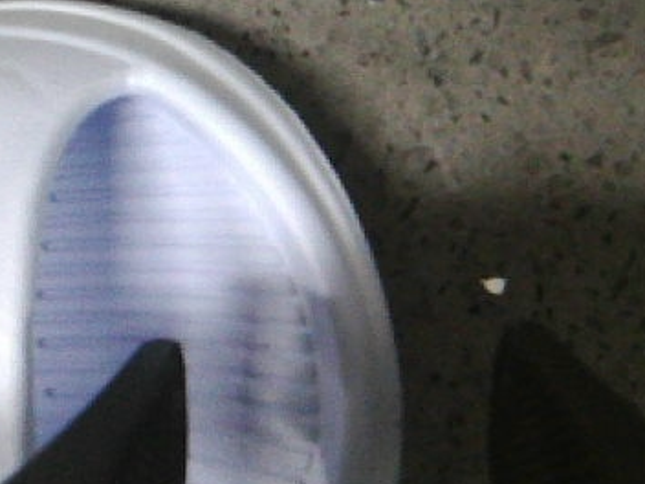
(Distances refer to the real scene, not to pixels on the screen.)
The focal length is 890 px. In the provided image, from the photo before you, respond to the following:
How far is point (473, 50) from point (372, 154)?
0.080 feet

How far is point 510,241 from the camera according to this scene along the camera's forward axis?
0.481ft

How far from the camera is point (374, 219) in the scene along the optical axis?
15.3 cm

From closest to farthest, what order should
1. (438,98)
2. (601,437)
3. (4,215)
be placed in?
(601,437)
(4,215)
(438,98)

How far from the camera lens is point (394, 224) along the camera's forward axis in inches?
5.99

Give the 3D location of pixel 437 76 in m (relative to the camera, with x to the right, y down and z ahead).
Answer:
(0.019, -0.028, 0.148)

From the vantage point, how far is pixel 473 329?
14.9 centimetres

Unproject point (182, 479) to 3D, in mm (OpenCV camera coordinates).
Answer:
(-16, 28, 109)

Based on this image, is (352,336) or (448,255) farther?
(448,255)

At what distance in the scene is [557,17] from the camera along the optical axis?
0.142 metres

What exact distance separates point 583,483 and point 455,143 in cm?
7.5

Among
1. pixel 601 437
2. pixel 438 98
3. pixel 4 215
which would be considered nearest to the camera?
pixel 601 437

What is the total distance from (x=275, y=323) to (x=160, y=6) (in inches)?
2.54

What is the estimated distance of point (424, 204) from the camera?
15.0cm

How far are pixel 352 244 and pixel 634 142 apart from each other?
0.049m

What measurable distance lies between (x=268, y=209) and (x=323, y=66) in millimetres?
34

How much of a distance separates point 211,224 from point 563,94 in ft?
0.197

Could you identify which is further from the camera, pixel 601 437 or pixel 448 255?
pixel 448 255

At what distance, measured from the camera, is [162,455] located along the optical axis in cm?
10.0

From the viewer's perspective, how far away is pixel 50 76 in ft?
0.447

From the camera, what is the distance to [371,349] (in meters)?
0.129

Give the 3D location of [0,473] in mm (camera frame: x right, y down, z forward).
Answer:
(-43, 31, 127)
